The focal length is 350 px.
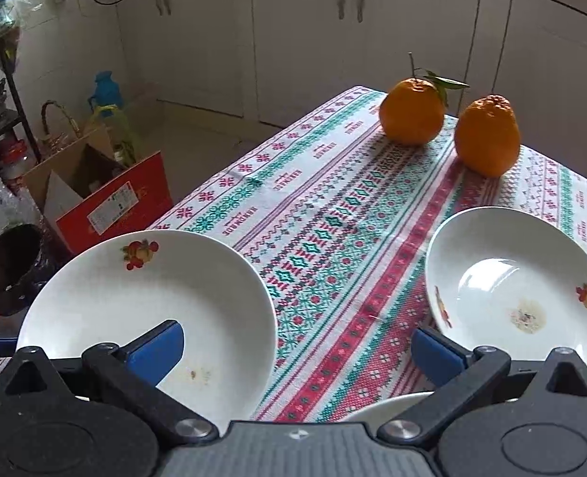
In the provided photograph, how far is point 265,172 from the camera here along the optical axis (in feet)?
1.171

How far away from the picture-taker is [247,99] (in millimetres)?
1355

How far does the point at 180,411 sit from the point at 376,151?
377 millimetres

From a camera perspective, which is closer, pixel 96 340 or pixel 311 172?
pixel 96 340

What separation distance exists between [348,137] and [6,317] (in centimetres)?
87.3

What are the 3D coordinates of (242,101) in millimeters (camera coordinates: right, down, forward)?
(-209, -564, 1371)

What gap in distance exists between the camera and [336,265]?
278 millimetres

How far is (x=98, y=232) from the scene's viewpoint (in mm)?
739

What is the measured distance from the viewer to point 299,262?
0.280 m

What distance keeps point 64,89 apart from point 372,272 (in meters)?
1.707

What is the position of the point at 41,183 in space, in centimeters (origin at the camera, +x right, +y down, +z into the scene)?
(-72.2, -16.1, 82.1)

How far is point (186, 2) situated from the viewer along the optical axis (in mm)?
1157

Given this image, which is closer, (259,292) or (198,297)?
(259,292)

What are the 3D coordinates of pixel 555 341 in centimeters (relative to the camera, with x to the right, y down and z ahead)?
(20.8, 8.1, 21.5)

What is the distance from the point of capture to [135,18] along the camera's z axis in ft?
4.363

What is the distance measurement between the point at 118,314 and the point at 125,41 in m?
1.775

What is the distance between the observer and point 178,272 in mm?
256

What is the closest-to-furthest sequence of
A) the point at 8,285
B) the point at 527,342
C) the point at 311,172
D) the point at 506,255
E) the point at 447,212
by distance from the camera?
the point at 527,342, the point at 506,255, the point at 447,212, the point at 311,172, the point at 8,285

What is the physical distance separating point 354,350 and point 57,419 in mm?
199

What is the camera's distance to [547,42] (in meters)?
0.647

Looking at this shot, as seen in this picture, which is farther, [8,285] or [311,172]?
[8,285]

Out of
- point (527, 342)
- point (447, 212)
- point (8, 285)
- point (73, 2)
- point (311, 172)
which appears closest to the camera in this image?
point (527, 342)

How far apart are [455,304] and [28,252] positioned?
0.981 m
